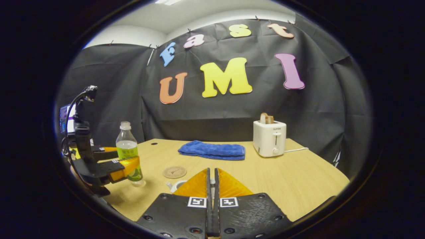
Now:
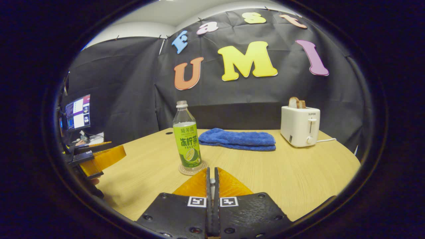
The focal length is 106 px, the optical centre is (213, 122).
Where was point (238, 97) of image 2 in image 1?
[215, 112]
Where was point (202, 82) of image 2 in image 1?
[185, 97]
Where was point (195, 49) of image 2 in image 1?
[180, 63]
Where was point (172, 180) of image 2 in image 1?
[158, 183]
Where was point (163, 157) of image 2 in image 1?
[150, 165]
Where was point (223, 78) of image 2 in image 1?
[203, 95]
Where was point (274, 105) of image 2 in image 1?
[248, 120]
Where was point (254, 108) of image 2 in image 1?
[230, 122]
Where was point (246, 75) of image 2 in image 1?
[223, 92]
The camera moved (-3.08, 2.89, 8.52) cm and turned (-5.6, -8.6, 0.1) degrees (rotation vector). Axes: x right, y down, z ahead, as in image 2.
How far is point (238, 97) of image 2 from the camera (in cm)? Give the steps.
In image 1: (215, 112)
Lens distortion: too large to triangulate
Depth: about 63.7 cm
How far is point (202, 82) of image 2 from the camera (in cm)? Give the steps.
In image 1: (185, 97)
Lens distortion: too large to triangulate
Depth: about 75.0 cm
